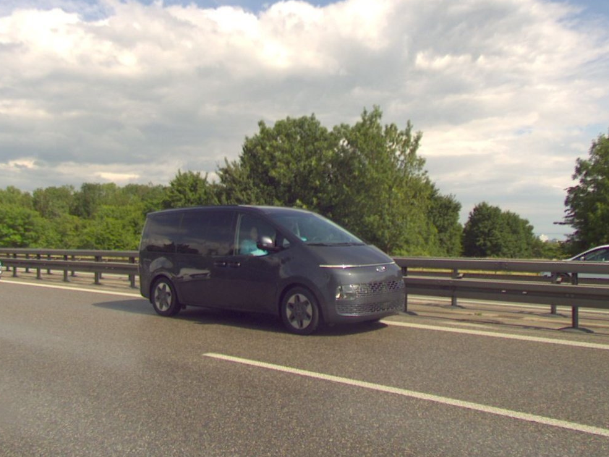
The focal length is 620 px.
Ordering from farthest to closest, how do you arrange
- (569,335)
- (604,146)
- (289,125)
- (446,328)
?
(289,125), (604,146), (446,328), (569,335)

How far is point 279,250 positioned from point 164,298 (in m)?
2.89

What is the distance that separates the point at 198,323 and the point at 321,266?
2.43m

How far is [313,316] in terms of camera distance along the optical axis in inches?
352

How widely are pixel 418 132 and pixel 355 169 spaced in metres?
5.39

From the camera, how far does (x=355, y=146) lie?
45648 millimetres

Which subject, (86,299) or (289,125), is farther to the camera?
(289,125)

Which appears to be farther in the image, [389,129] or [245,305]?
[389,129]

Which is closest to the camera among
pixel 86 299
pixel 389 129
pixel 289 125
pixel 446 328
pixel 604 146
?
pixel 446 328

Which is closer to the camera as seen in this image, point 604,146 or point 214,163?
point 604,146

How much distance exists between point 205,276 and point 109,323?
6.09 ft

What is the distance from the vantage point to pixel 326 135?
4990 cm

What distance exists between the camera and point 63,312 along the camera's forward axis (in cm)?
1200

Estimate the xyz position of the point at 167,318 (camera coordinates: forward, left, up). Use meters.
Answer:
(10.96, 2.48, -1.57)

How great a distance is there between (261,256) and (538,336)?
13.3ft

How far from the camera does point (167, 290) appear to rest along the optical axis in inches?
433

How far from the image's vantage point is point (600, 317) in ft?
38.4

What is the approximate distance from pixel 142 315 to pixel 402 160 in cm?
3412

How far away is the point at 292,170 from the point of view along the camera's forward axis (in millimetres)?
47864

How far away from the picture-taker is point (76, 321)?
10433 millimetres

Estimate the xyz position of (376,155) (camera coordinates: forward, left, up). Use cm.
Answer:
(4681, -529, 533)

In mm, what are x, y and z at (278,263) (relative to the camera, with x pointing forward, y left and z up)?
(9259, 402, -505)

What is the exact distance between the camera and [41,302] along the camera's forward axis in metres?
13.7
